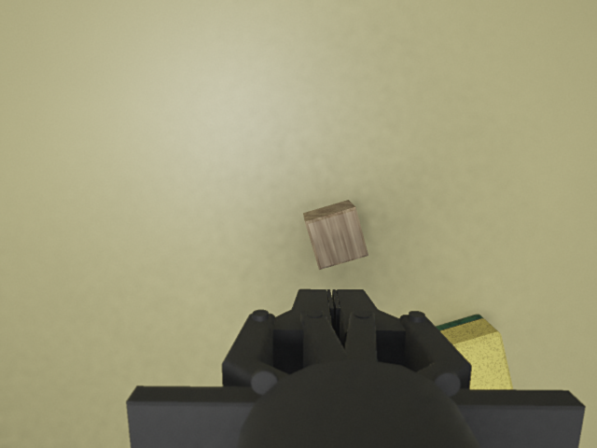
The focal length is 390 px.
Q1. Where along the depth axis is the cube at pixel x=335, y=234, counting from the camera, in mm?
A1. 212 mm

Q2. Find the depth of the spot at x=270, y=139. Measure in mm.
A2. 229 mm

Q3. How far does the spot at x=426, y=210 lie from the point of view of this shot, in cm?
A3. 24.0 cm

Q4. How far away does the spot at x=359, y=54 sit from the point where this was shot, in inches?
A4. 8.7 in

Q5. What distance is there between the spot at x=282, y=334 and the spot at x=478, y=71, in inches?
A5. 7.7 in

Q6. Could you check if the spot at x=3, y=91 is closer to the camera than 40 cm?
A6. yes

